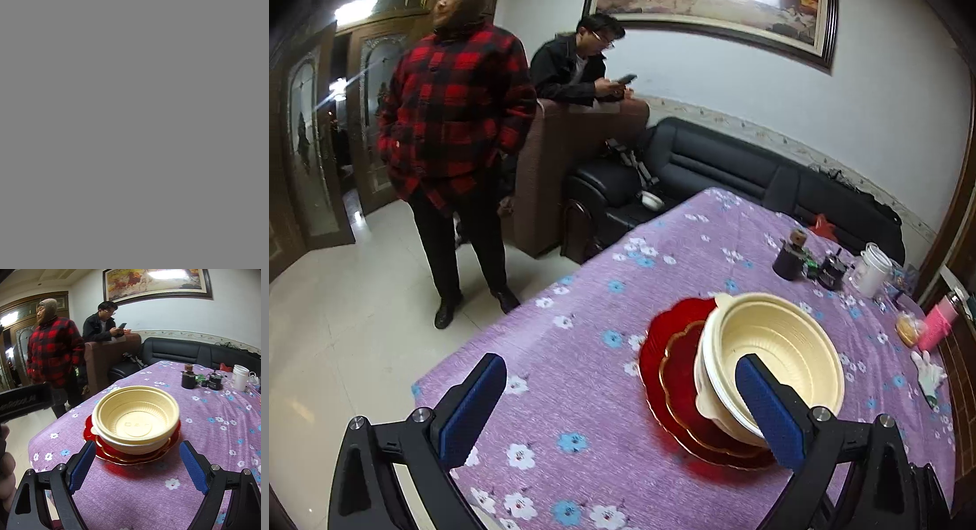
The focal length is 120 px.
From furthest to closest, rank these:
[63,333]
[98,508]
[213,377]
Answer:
[63,333] > [213,377] > [98,508]

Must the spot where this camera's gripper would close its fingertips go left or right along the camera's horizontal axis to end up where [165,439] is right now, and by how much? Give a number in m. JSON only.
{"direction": "right", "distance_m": 0.043}

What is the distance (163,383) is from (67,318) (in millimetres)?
958

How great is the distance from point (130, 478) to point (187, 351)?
5.059ft

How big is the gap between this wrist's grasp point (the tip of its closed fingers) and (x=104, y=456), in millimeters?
100

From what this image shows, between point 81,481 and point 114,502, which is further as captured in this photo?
point 114,502

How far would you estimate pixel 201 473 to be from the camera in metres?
0.061

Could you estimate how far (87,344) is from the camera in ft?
3.982

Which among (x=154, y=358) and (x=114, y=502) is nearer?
(x=114, y=502)

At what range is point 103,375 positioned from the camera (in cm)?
149.1

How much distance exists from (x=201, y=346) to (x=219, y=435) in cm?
142.0

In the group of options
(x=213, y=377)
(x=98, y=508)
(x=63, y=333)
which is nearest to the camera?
(x=98, y=508)

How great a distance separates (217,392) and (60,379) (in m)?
1.047

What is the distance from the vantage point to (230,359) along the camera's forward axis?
104.8 centimetres

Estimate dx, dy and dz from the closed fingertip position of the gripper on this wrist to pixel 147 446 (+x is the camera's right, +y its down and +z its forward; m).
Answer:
(0.014, 0.019, 0.030)

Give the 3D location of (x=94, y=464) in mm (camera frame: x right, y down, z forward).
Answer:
(-72, 125, 210)

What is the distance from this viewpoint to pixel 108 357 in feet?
4.726

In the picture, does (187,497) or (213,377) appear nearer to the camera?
(187,497)

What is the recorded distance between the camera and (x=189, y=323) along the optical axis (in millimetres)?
1344

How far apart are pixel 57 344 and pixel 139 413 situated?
0.877 m

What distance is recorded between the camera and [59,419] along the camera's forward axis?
13.37 inches

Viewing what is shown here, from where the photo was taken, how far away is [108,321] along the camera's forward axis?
130.7 centimetres

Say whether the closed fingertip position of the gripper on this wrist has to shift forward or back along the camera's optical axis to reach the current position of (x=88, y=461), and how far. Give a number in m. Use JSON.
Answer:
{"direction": "back", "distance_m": 0.038}

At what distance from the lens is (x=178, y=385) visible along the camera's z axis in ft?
1.562

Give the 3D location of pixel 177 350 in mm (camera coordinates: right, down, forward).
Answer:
(587, -629, 1411)

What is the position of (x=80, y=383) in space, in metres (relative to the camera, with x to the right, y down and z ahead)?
(-0.679, -0.217, 1.570)

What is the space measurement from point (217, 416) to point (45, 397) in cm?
38.8
